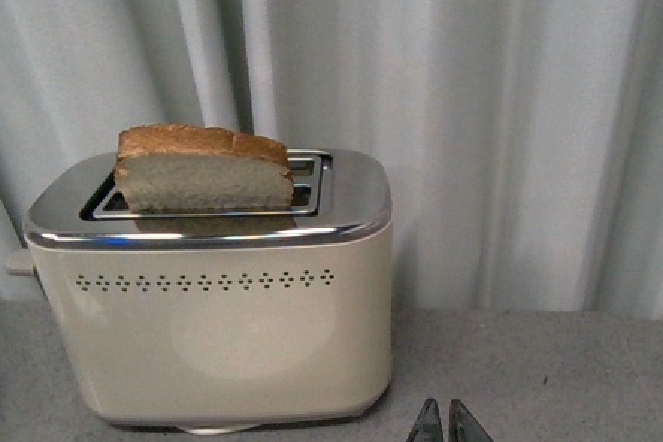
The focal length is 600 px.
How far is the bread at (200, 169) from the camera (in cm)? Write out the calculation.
True span ≈ 9.9 cm
Endpoints: (115, 169), (290, 169)
Apparent span = 290 - 115 = 175 px
Distance = focal length * true span / apparent span = 600 * 9.9 / 175 = 33.9 cm
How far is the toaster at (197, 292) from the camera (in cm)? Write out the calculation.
True span ≈ 23.8 cm
Endpoints: (46, 296), (392, 287)
Apparent span = sqrt((392 - 46)^2 + (296 - 287)^2) = 346 px
Distance = focal length * true span / apparent span = 600 * 23.8 / 346 = 41.3 cm
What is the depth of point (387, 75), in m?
0.539
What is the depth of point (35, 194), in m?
0.599
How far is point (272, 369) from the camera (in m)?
0.431
